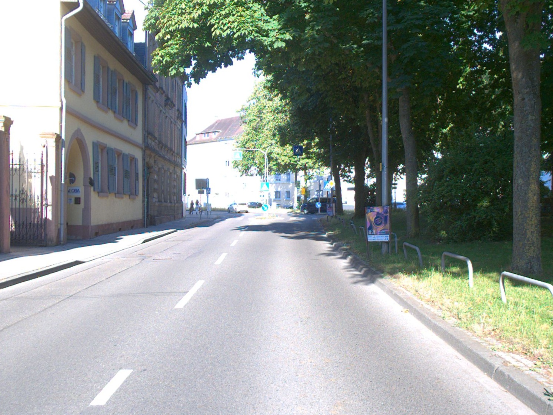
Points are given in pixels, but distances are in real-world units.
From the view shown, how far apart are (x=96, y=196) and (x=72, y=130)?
3.85 metres

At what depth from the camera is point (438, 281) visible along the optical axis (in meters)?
9.67

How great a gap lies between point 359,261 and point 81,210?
44.3 feet

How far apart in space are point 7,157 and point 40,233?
4.43 meters

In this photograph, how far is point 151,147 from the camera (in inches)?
1350

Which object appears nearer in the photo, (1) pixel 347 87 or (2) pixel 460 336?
(2) pixel 460 336

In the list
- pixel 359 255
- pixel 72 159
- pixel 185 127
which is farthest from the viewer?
pixel 185 127

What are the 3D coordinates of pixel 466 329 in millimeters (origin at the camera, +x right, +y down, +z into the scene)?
(2106, 1296, 6592)

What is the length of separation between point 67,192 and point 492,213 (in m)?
15.9

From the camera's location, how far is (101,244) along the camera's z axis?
2081 cm

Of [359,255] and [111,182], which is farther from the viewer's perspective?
[111,182]

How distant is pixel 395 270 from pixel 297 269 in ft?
8.14

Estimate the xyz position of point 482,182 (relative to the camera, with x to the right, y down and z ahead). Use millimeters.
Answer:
(5731, -649, 16492)

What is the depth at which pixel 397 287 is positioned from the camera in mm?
9898

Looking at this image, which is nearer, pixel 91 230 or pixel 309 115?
pixel 91 230

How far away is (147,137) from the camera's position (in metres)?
34.2

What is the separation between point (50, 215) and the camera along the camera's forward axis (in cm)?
1956

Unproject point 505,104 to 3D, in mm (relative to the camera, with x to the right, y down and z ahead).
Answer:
(10739, -4605, 27764)

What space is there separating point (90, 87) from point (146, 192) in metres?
10.1

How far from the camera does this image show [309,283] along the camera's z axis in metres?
11.0

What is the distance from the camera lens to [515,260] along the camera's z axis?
1186cm

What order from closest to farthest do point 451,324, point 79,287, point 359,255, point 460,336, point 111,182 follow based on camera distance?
1. point 460,336
2. point 451,324
3. point 79,287
4. point 359,255
5. point 111,182

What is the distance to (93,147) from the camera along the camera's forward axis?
2424cm
